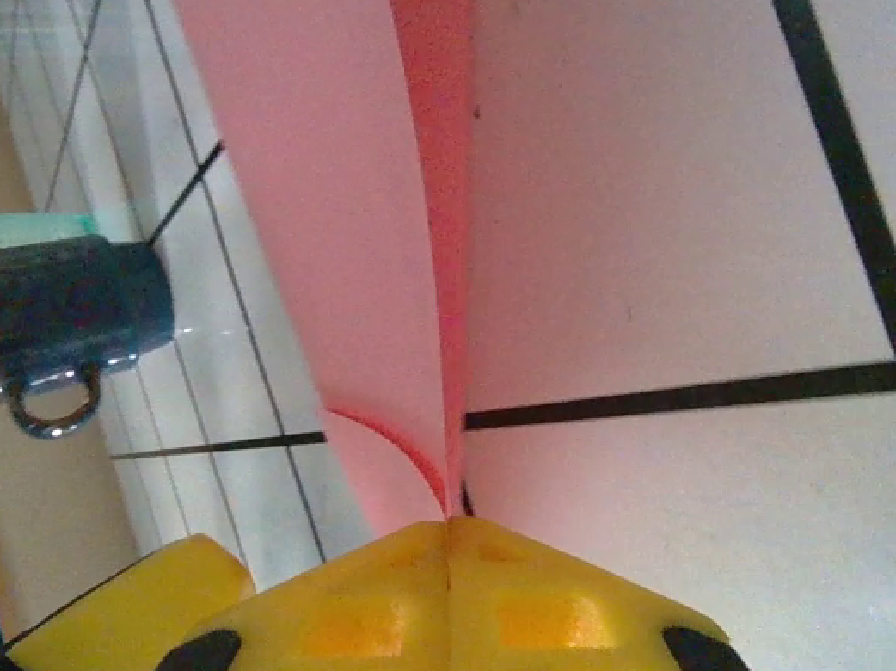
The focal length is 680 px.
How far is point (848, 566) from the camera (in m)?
0.089
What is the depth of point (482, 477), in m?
0.151
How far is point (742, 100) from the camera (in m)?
0.086
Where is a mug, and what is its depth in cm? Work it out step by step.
Pixel: (55, 313)
Edge pixels: (46, 242), (94, 411)
Apparent size = √((94 − 46)² + (411 − 242)²) = 176 px
Physical size ≈ 7.4 cm
Distance = focal length × physical size ÷ apparent size = 680 × 7.4 ÷ 176 = 28.6 cm
